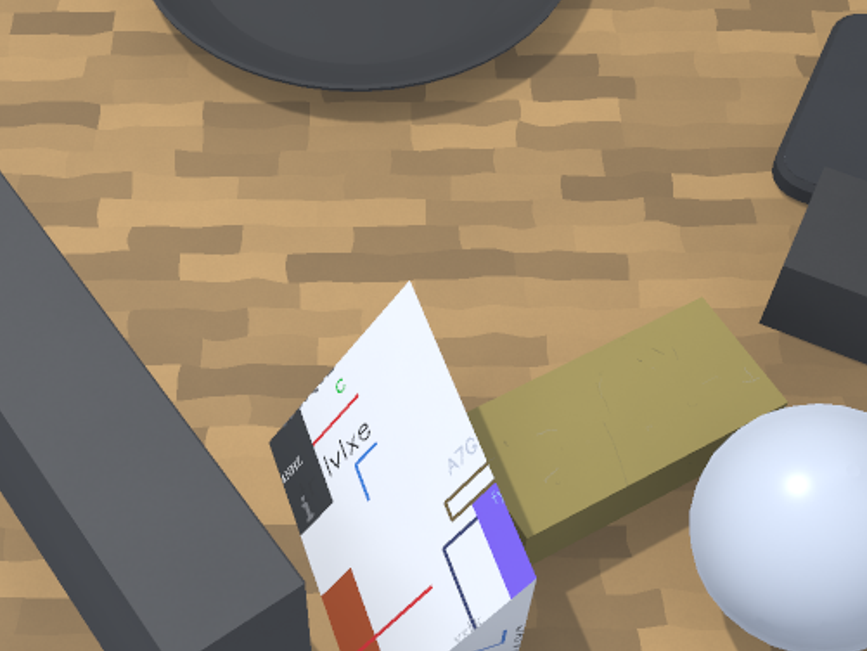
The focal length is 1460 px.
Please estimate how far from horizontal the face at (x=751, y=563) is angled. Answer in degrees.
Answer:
63
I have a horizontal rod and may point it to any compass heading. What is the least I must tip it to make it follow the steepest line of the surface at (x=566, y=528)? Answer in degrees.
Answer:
90
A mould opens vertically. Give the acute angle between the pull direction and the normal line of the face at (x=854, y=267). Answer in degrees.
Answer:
0
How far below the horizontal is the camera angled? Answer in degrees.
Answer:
56
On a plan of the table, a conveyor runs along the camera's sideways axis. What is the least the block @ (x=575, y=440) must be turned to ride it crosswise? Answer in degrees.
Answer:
56
